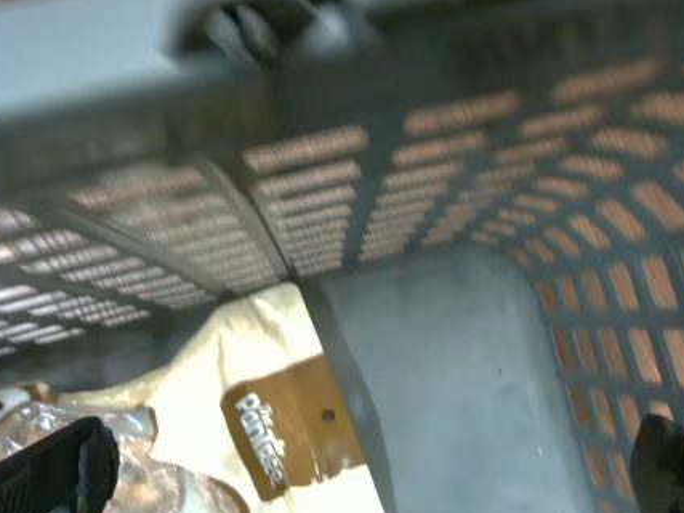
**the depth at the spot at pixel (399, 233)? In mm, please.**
261

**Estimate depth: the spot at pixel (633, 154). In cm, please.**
17.7

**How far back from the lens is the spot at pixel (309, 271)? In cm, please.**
30.4

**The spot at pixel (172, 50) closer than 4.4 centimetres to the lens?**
no

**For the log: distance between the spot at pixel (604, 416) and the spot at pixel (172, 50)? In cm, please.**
28.6

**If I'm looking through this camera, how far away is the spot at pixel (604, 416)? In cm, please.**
27.7

